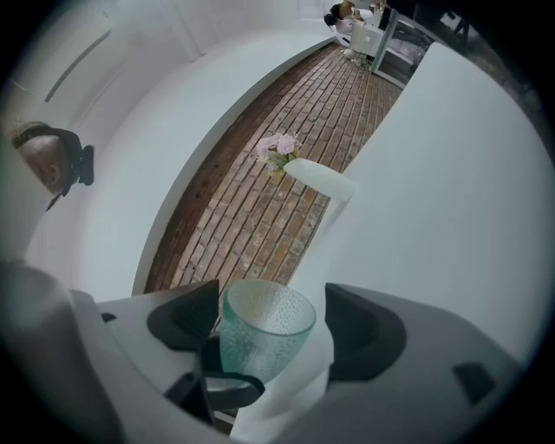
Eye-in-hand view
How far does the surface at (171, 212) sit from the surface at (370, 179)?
~31.8 inches
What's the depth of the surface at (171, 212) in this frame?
~22.7 inches
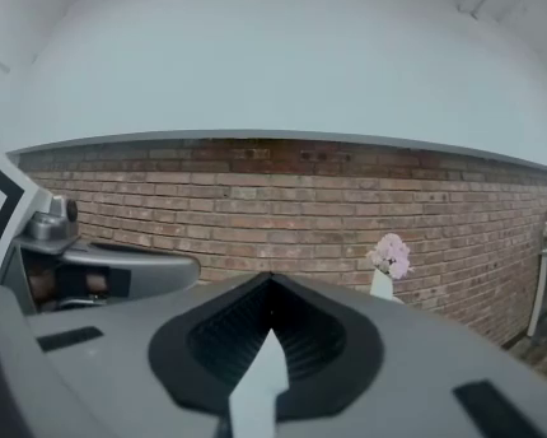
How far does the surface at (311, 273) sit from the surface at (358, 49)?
~40.6 inches
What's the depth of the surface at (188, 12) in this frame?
~24.0 inches
